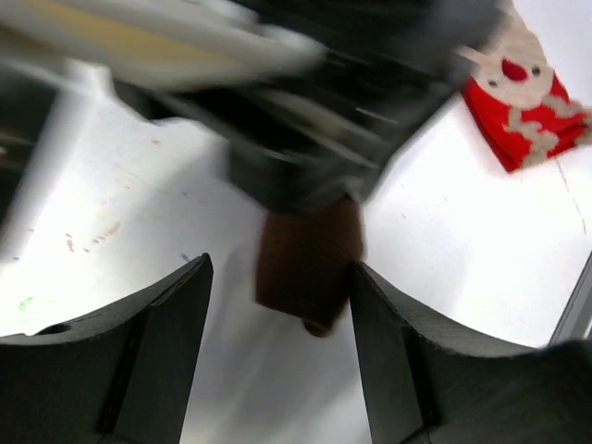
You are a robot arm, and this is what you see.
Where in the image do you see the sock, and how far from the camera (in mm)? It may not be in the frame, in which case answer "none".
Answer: (x=305, y=264), 139 mm
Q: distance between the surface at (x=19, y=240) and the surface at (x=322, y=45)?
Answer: The surface at (x=19, y=240) and the surface at (x=322, y=45) sit about 164 mm from each other.
